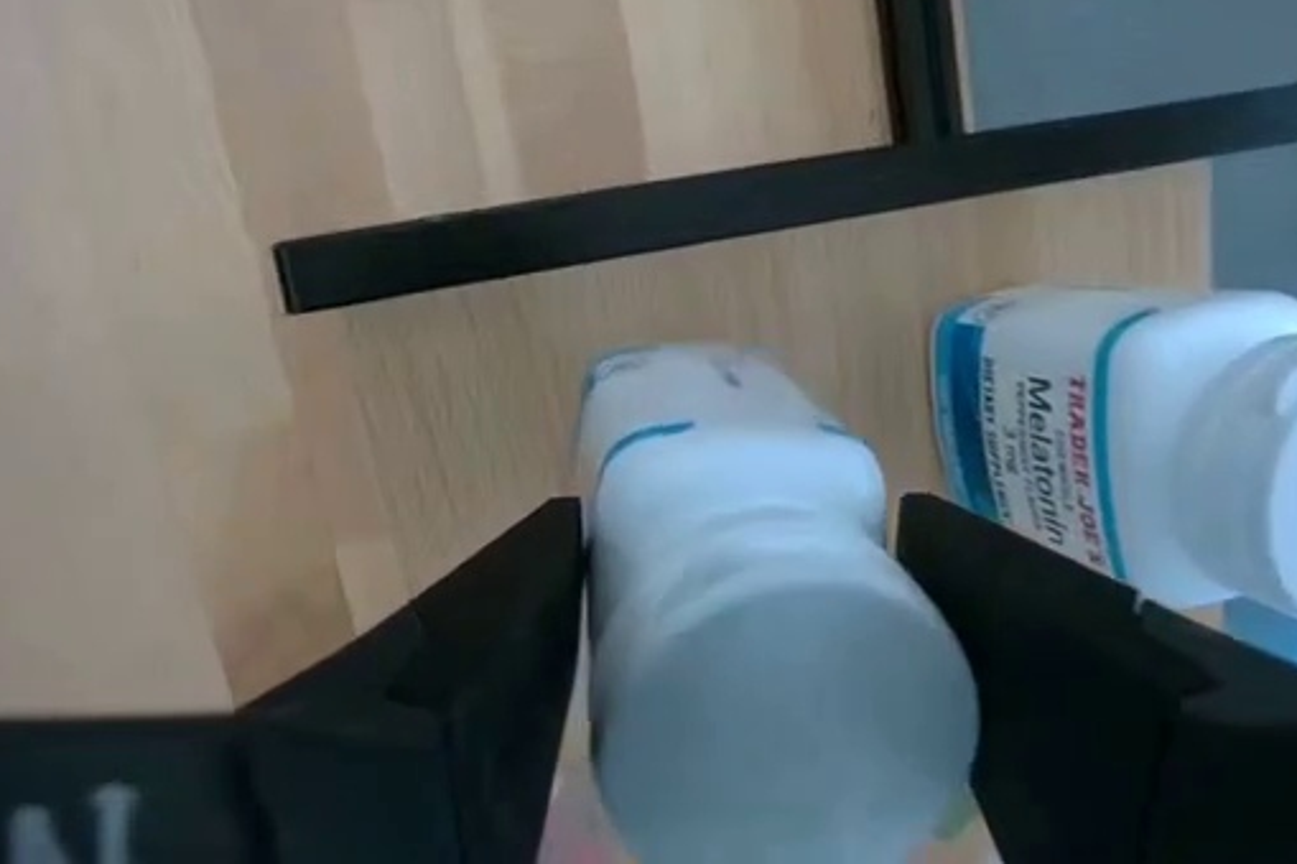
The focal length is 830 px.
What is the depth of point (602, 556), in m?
0.09
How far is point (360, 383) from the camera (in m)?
0.16
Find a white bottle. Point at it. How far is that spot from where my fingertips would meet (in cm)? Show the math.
Where the fingertips would meet: at (743, 544), depth ≈ 10.9 cm
White bottle: at (1214, 447), depth ≈ 11.3 cm
Forward = object depth − fingertip depth = 11.3 − 10.9 = 0.4 cm
Right of the fingertips ≈ 6.6 cm
Down from the fingertips ≈ -1.2 cm
Distance = √(forward² + right² + down²) = √(0.4² + 6.6² + (-1.2)²) = 6.7 cm
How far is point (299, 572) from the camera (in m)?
0.30
